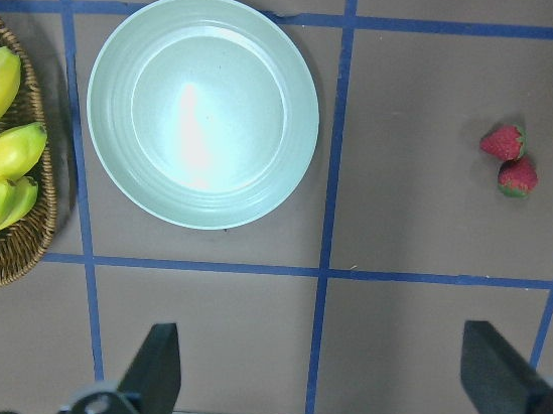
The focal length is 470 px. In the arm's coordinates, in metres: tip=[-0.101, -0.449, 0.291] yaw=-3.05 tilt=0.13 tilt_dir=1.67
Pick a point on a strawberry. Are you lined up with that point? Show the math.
Strawberry: pixel (505, 143)
Going straight down, the gripper lands at: (304, 160)
Offset right in the picture: about 0.172 m
Offset up in the picture: about 0.011 m
Picture right, in the arm's axes = (cos(yaw), sin(yaw)) = (cos(-3.05), sin(-3.05)) = (-0.996, -0.091)
Picture up, in the arm's axes = (-sin(yaw), cos(yaw)) = (0.091, -0.996)
Move = offset right * picture right + offset up * picture up = 0.172 * (-0.996, -0.091) + 0.011 * (0.091, -0.996) = (-0.170, -0.027) m
Target = tip + move = (-0.101, -0.449) + (-0.170, -0.027) = (-0.271, -0.476) m
Length of the move = sqrt((-0.170)^2 + (-0.027)^2) = 0.172 m
Lined up (within 0.02 m)? 0.172 >= 0.02, so no
